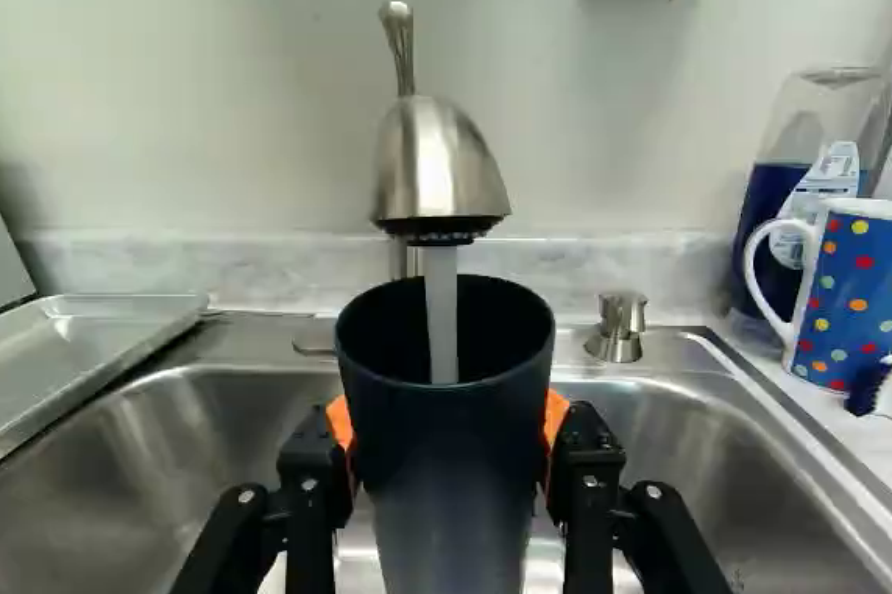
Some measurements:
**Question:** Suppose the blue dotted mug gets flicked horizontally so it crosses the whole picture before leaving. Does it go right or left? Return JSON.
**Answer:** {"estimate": "left"}

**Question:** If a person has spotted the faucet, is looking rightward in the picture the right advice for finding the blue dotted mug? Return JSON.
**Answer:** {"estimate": "yes"}

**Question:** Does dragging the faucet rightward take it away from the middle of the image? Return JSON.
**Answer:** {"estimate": "yes"}

